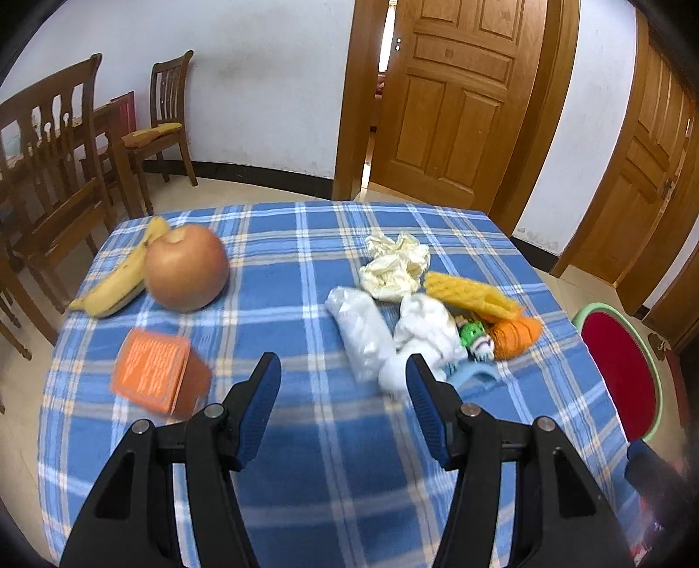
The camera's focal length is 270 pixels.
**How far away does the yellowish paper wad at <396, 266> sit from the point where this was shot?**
0.210 m

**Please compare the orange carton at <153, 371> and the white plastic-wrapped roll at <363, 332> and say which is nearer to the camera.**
The orange carton

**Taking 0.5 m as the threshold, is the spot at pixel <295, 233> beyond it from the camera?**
No

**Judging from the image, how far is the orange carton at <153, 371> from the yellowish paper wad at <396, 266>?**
0.185 m

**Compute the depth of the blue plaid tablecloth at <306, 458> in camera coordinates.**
0.136 m

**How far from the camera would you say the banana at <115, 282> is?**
0.170 m

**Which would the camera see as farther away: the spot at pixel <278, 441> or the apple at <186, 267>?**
The apple at <186, 267>

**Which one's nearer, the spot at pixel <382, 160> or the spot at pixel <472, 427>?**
The spot at pixel <472, 427>

